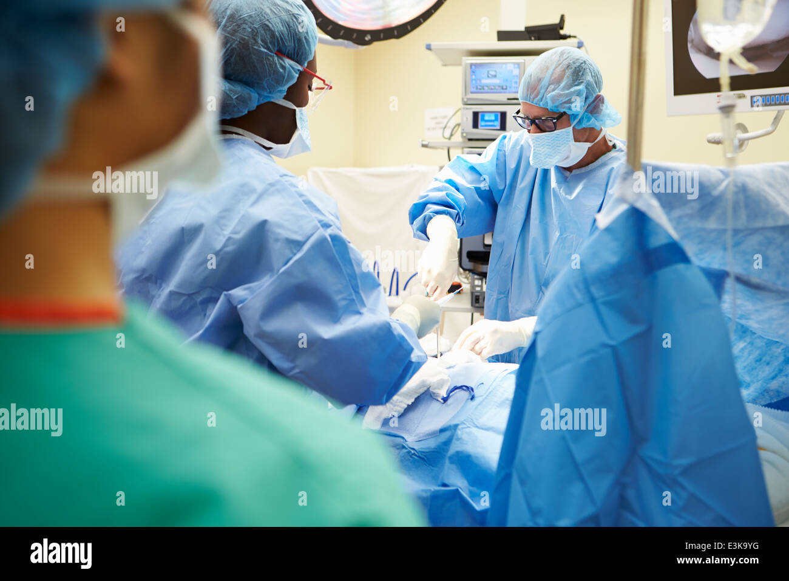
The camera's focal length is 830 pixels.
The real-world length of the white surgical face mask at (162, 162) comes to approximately 0.6ft.
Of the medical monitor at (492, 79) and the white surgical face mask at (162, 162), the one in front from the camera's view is the white surgical face mask.
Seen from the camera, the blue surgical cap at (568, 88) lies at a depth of 5.2ft.
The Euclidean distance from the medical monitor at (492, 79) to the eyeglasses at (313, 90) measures 3.0ft.
